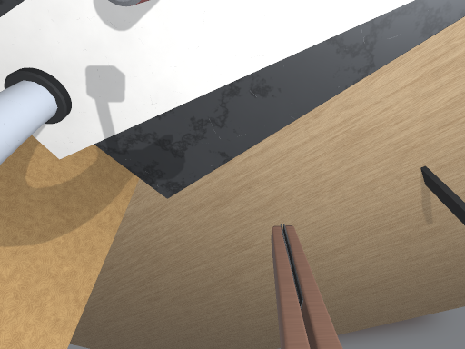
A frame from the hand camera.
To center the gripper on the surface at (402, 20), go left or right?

right

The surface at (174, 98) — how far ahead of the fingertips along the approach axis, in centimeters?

approximately 33.0 cm

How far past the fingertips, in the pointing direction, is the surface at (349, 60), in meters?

approximately 0.330 m

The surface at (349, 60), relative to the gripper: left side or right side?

right

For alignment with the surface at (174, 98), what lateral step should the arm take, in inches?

4.7 in to the left

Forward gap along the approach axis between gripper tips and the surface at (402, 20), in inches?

approximately 12.9 in

